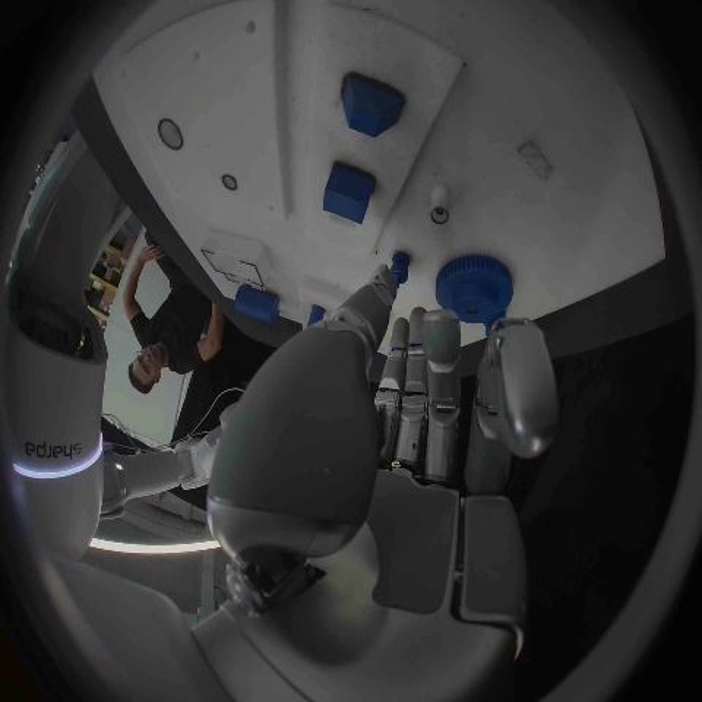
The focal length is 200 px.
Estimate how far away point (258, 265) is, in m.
0.167
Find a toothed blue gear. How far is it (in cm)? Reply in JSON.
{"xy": [474, 287], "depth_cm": 11.9}
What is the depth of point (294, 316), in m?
0.309
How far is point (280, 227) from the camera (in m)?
0.142
